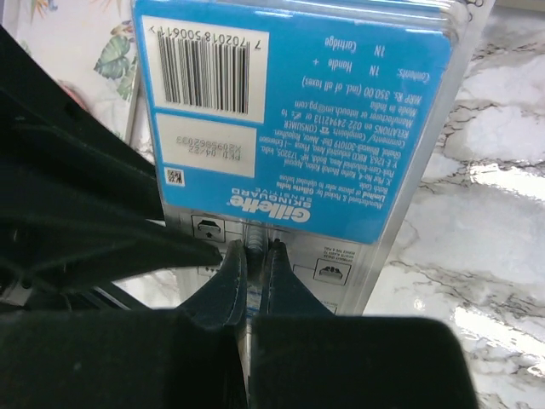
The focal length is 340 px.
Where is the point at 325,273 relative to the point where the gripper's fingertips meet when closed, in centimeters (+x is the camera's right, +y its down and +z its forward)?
(2.8, 0.9, -0.7)

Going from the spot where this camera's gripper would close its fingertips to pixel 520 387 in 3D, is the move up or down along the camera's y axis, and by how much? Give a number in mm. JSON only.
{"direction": "down", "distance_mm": 133}

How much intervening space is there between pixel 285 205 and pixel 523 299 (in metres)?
0.27

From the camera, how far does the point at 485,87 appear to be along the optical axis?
277 mm

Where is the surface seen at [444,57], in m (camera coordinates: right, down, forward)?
(0.040, -0.035, 0.077)

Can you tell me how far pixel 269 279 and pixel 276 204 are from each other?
2.8 centimetres

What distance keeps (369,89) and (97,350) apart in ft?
0.26

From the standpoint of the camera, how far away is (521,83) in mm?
266

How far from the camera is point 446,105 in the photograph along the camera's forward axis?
0.09m

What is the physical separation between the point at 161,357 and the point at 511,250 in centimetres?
32.0

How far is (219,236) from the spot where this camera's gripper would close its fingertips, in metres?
0.02

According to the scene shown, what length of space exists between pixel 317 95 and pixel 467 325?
0.29 meters

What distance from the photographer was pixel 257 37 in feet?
0.27

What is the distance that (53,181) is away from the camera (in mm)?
123

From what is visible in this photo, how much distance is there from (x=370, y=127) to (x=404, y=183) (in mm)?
22

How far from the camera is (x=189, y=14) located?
0.08m

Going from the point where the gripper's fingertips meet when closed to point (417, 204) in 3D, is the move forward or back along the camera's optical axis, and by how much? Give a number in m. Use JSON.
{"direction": "forward", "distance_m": 0.156}

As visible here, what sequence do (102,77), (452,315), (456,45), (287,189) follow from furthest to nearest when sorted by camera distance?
(102,77)
(452,315)
(287,189)
(456,45)

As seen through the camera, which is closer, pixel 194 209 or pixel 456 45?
pixel 456 45

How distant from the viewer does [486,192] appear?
281 mm

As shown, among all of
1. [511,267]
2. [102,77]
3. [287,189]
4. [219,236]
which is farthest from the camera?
[102,77]

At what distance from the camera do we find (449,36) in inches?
2.95

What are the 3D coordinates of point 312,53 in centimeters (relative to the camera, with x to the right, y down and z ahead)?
(0.9, -3.8, 8.2)

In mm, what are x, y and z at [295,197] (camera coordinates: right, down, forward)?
(7, -3, 112)

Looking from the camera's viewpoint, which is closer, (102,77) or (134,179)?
(134,179)

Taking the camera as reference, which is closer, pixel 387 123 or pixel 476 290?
pixel 387 123

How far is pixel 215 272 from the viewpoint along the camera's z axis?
6.48 inches
